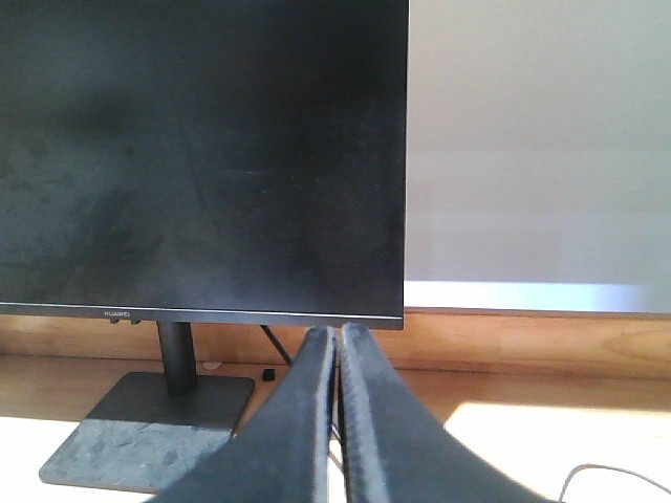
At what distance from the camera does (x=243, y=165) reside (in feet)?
1.43

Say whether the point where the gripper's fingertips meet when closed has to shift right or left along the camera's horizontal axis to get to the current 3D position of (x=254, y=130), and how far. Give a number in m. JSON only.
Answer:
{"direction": "left", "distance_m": 0.067}

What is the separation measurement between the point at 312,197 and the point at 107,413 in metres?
0.37

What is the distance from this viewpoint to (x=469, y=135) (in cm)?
96.7

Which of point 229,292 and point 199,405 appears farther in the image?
point 199,405

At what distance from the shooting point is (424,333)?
2.126 feet

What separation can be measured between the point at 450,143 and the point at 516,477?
2.080 feet

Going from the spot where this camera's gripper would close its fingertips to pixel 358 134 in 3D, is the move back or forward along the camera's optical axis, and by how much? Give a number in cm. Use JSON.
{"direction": "forward", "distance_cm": 29.6}

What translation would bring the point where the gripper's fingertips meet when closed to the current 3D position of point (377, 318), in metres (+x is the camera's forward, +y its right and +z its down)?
(0.335, 0.037, 0.043)

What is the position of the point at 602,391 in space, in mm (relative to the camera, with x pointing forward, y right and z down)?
(611, 310, 182)

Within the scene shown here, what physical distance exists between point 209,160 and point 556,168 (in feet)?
2.40

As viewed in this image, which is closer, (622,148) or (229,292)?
(229,292)

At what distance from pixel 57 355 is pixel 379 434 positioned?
768 mm

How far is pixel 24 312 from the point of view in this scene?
504 millimetres

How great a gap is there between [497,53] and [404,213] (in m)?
0.62

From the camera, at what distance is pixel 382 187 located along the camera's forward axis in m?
0.42

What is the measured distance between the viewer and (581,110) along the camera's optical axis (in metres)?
0.93

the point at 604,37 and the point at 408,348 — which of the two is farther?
the point at 604,37

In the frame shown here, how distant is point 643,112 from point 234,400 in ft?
2.71

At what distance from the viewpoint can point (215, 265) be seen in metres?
0.46

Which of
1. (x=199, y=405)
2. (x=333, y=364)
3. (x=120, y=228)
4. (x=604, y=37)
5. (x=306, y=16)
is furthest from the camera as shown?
(x=604, y=37)

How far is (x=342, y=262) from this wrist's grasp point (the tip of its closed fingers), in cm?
32.7

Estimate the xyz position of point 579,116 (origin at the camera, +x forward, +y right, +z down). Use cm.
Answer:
(93.5, 43.4, -21.3)

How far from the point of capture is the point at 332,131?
1.372 feet

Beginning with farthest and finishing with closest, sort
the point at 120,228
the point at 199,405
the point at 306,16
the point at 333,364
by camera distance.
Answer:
the point at 199,405
the point at 120,228
the point at 306,16
the point at 333,364

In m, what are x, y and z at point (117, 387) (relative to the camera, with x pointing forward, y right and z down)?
(0.640, -0.267, 0.186)

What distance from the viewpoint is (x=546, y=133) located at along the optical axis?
3.098ft
